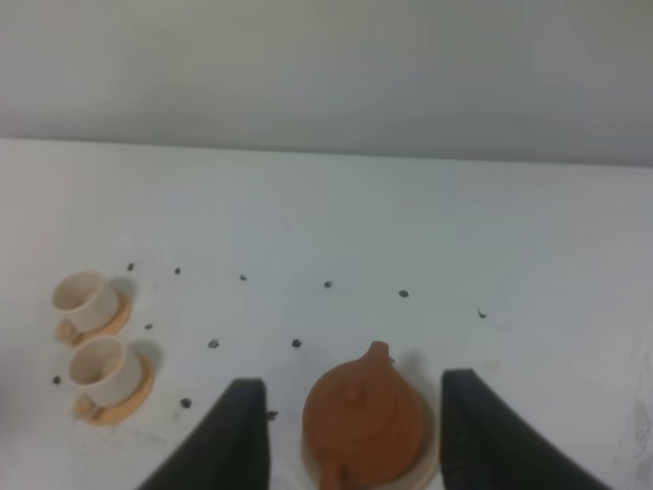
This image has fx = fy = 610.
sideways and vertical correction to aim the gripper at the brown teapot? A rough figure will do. right by 2 centimeters and down by 19 centimeters
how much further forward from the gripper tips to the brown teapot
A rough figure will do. roughly 25 centimeters
